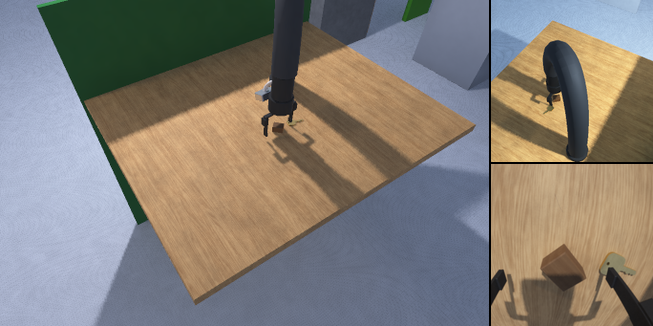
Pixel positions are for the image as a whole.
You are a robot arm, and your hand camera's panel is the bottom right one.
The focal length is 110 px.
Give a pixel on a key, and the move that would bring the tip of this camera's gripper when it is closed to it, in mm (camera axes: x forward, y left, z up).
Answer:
(615, 263), offset (17, -62, 9)

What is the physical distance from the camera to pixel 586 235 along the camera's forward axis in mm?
103

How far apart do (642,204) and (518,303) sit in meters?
0.200

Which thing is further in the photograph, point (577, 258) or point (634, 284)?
point (634, 284)

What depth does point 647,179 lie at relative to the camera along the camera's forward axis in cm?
8.9

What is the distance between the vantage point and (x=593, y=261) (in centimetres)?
11.3

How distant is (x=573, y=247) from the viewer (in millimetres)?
105

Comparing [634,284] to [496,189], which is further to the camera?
[634,284]

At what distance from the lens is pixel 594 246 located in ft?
0.353

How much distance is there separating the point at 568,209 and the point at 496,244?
81mm

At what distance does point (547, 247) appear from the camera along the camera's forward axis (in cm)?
10.2

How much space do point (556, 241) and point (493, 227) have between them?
66 millimetres

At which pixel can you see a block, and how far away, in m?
[563,268], 0.088 m

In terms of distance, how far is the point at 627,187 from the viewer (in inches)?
3.58

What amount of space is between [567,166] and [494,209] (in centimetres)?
7.9

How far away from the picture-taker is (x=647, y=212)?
0.102 metres

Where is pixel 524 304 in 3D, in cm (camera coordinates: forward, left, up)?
(12.8, 6.4, -8.5)

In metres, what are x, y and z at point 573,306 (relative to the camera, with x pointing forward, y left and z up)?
(0.136, -0.004, -0.085)
